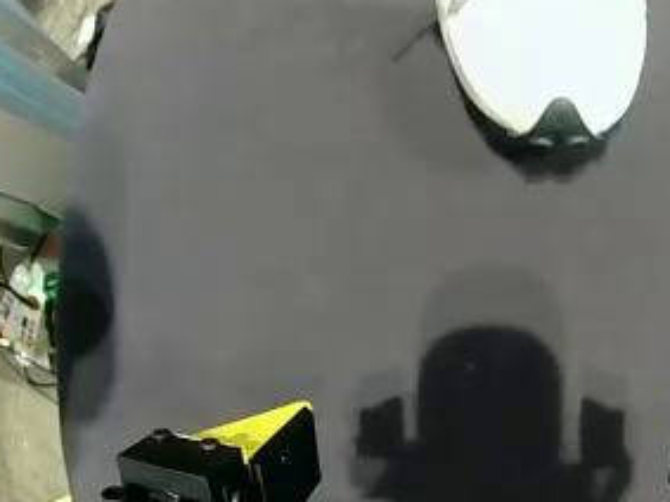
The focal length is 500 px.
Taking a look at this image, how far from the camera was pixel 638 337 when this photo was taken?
20.0 centimetres

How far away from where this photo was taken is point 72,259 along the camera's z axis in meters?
0.316

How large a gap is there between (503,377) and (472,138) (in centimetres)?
11.9

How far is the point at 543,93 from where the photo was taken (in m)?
0.176

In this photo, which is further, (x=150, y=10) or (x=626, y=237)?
(x=150, y=10)

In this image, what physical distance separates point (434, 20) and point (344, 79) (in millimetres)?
61

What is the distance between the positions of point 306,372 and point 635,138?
206 millimetres

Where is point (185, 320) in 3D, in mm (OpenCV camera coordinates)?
(-88, 39, 277)

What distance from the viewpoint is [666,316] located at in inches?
7.71

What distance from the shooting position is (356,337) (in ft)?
0.801

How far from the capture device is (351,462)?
237 millimetres

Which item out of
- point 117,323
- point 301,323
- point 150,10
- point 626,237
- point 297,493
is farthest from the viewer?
point 150,10

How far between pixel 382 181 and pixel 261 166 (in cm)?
7.1

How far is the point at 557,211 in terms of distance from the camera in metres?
0.220

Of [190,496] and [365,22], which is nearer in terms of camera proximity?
[190,496]

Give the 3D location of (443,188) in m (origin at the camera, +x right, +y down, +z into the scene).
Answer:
(0.053, -0.031, 0.240)

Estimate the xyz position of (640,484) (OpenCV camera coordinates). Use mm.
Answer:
(138, 118, 189)

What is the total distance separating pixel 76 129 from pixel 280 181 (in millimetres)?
190

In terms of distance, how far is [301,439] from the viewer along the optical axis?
0.108 meters

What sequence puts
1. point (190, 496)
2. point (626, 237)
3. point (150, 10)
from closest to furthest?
point (190, 496) → point (626, 237) → point (150, 10)

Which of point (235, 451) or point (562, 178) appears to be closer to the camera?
point (235, 451)

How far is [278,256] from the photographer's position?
0.864 ft

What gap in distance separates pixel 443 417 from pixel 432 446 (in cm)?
1.6
